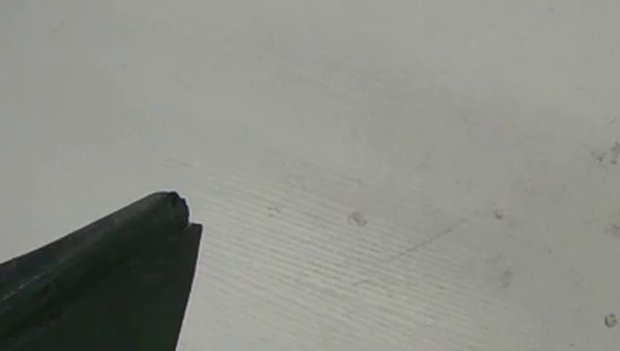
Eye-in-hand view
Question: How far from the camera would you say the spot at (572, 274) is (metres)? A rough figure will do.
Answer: 0.37 m

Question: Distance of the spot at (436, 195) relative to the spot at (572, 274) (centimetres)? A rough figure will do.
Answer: 8 cm

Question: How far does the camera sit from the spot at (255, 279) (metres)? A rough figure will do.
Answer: 0.37 m

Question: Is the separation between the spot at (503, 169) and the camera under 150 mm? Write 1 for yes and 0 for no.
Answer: 0

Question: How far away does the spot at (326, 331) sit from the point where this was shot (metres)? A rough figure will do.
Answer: 0.36 m

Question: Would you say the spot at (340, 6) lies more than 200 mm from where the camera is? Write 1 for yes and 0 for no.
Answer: 1

